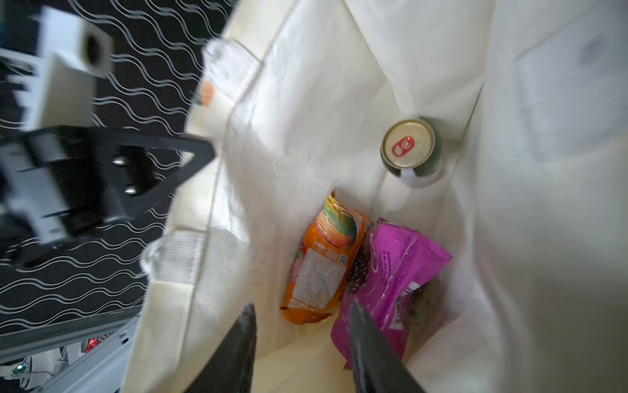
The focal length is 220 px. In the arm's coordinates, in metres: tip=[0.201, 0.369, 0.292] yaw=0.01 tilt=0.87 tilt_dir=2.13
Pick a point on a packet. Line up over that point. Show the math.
Packet: at (334, 235)
Going straight down, the gripper lands at: (379, 277)
Error right in the picture ≈ -0.058 m
Error up in the picture ≈ 0.042 m
Picture right, in the arm's axes = (cos(yaw), sin(yaw)) = (cos(0.01), sin(0.01)) = (1.000, 0.010)
Picture up, in the arm's axes = (-sin(yaw), cos(yaw)) = (-0.010, 1.000)
Move = error right · picture right + error up · picture up = -0.058 · (1.000, 0.010) + 0.042 · (-0.010, 1.000) = (-0.058, 0.041) m
Goal = tip + move = (0.201, 0.369) + (-0.058, 0.041) = (0.143, 0.410) m
Length of the move = √((-0.058)² + 0.041²) = 0.071 m
Already lined up (within 0.02 m)? 0.071 ≥ 0.02, so no
